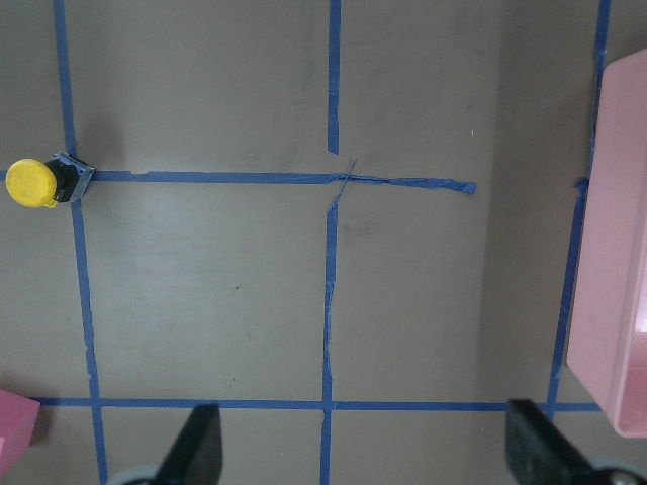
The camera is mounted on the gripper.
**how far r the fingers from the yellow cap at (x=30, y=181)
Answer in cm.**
The gap between the jaw tips and the yellow cap at (x=30, y=181) is about 33.5 cm.

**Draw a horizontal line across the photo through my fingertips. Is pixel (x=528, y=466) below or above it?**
In the photo, pixel (x=528, y=466) is below the fingertips.

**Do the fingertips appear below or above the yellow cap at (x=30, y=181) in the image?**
The fingertips appear below the yellow cap at (x=30, y=181) in the image.

